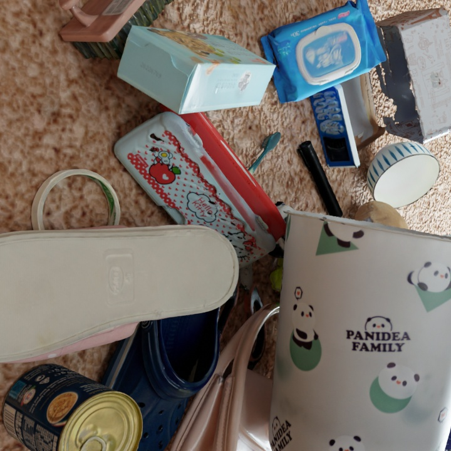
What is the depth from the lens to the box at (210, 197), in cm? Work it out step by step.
Edge pixels: (148, 119), (256, 260)
Physical size across the view ~ 19.4 cm
Size in pixels = sqrt((256 - 148)**2 + (260 - 119)**2) = 178 px
Focal length ~ 570 px
Depth = focal length * physical size / size in pixels = 570 * 19.4 / 178 = 62.1 cm
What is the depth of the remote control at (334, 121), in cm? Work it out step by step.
Edge pixels: (325, 89), (345, 167)
Physical size across the view ~ 11.4 cm
Size in pixels = sqrt((345 - 325)**2 + (167 - 89)**2) = 81 px
Depth = focal length * physical size / size in pixels = 570 * 11.4 / 81 = 80.2 cm
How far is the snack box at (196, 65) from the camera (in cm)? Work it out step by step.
Edge pixels: (119, 64), (269, 83)
Physical size across the view ~ 15.0 cm
Size in pixels = sqrt((269 - 119)**2 + (83 - 64)**2) = 151 px
Depth = focal length * physical size / size in pixels = 570 * 15.0 / 151 = 56.6 cm
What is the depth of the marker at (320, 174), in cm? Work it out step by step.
Edge pixels: (302, 142), (337, 216)
Physical size across the view ~ 11.8 cm
Size in pixels = sqrt((337 - 302)**2 + (216 - 142)**2) = 82 px
Depth = focal length * physical size / size in pixels = 570 * 11.8 / 82 = 82.0 cm
